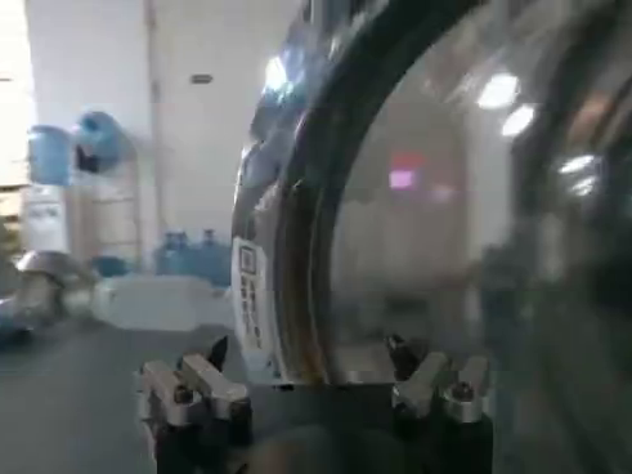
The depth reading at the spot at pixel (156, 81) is 3.1 meters.
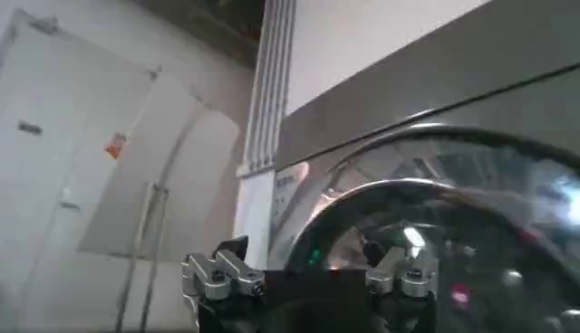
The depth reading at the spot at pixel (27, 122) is 2.6 meters.
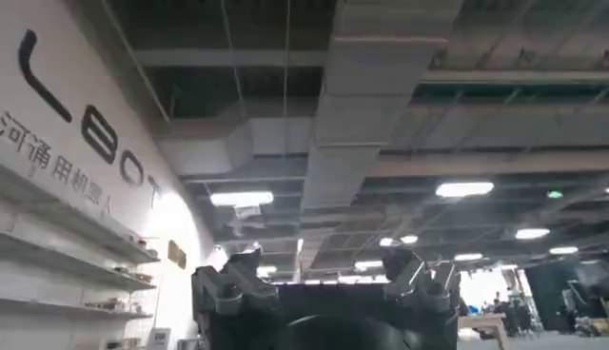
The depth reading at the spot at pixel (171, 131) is 3.9 meters.
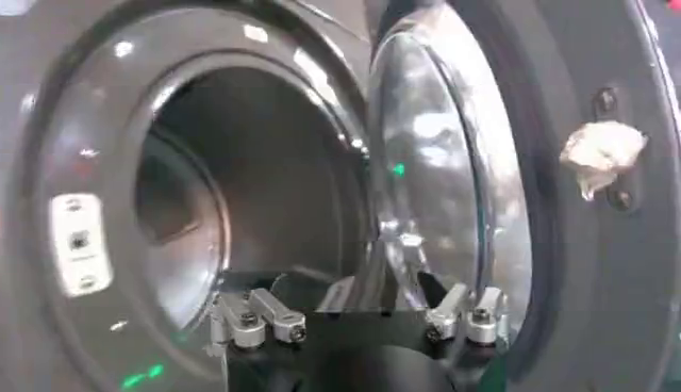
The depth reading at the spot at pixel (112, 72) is 0.3 meters.
